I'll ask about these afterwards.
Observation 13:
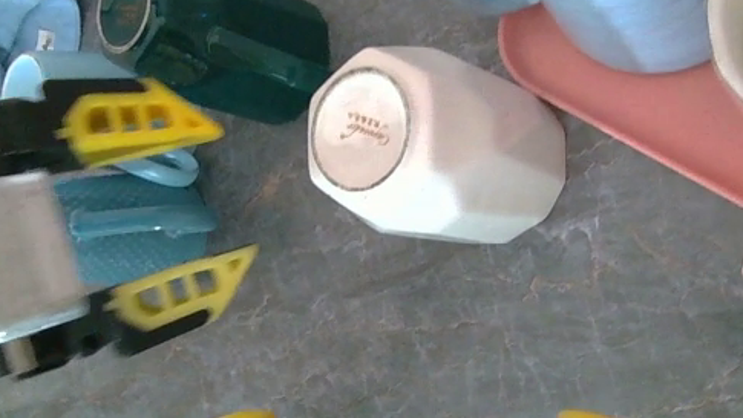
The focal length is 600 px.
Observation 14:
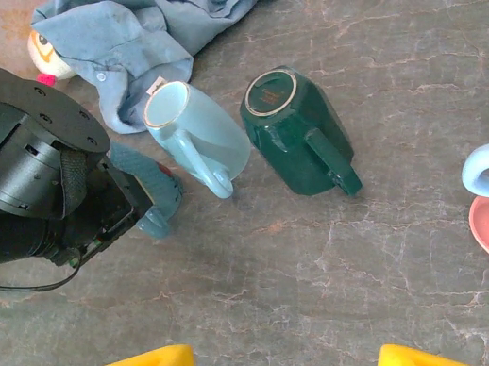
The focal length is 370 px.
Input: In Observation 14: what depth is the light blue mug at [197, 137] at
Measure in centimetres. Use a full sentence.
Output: The light blue mug at [197, 137] lies at roughly 36.8 centimetres from the camera.
